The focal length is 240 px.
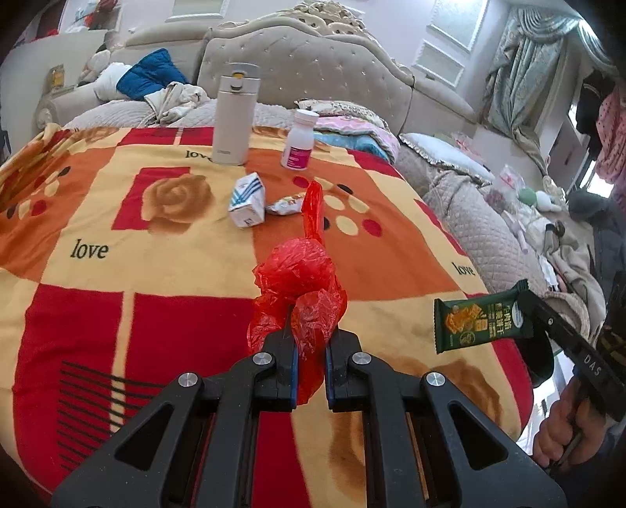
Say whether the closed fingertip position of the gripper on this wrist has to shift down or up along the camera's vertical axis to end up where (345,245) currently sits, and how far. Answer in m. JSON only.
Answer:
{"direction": "up", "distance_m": 0.047}

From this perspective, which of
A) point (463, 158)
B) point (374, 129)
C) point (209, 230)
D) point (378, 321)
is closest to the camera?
point (378, 321)

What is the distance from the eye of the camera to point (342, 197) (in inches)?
14.79

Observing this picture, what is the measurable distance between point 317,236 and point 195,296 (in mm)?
122

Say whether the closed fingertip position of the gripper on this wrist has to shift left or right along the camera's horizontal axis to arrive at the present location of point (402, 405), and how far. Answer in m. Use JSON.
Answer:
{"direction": "right", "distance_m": 0.027}

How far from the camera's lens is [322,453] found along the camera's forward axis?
12.6cm

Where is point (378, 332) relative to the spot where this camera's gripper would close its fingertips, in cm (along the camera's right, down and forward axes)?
(6.7, 3.8, 8.4)

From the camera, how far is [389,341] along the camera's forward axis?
20.9 cm

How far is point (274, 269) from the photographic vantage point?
124 mm

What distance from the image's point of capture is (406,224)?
36.7cm

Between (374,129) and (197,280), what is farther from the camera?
(374,129)

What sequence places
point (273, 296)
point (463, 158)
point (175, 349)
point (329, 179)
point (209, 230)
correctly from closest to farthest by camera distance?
point (273, 296) < point (175, 349) < point (209, 230) < point (329, 179) < point (463, 158)

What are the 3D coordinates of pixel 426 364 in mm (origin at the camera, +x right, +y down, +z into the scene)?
(115, 106, 199)

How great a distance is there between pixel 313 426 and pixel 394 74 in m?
1.95

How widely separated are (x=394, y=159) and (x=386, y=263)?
35.54 inches

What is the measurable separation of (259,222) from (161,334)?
0.16 meters

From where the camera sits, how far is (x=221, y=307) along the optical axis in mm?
192

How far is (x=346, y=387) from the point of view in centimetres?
6.9

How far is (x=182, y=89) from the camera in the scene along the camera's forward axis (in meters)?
0.94

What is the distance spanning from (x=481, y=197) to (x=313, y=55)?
4.340 ft

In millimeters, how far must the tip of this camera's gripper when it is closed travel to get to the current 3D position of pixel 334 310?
30

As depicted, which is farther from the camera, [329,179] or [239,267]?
[329,179]

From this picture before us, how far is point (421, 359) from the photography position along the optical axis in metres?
0.20

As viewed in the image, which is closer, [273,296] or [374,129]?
[273,296]

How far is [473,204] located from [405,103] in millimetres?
985

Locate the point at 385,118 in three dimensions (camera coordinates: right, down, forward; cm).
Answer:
(55.1, -99.3, 147.1)

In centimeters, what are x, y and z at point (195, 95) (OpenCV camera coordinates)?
(-59.8, -85.0, 95.7)
